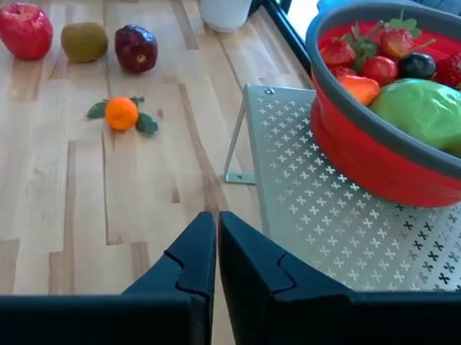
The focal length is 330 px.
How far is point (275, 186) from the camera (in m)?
0.25
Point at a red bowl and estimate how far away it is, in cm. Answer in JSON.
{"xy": [414, 175], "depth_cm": 19.6}
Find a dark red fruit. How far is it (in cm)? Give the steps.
Location: (136, 44)
Opposite edges: (136, 25), (136, 73)
Size in pixels = 73 - 25 = 48 px
Physical size ≈ 7.0 cm
Distance = focal length · physical size / size in pixels = 330 · 7.0 / 48 = 48.1 cm
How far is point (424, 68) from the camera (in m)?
0.24
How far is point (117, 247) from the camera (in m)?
0.35
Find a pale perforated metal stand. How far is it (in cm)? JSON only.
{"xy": [383, 245], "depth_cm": 22.5}
